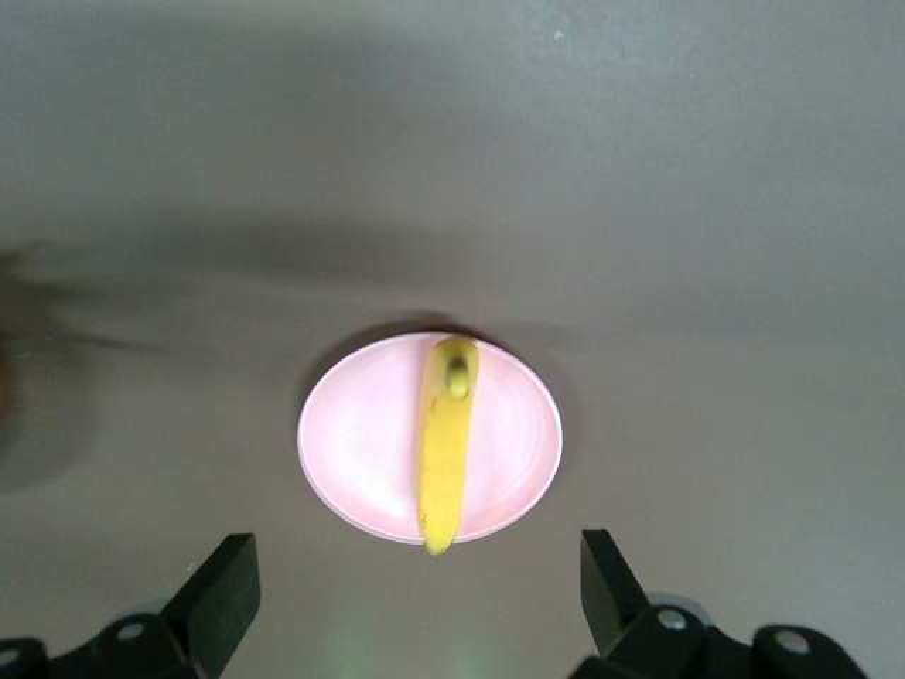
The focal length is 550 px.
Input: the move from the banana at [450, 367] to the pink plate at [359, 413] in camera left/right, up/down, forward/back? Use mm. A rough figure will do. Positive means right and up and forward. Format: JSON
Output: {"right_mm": -68, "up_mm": -38, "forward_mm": 74}
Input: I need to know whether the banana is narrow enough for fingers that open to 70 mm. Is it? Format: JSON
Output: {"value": true}
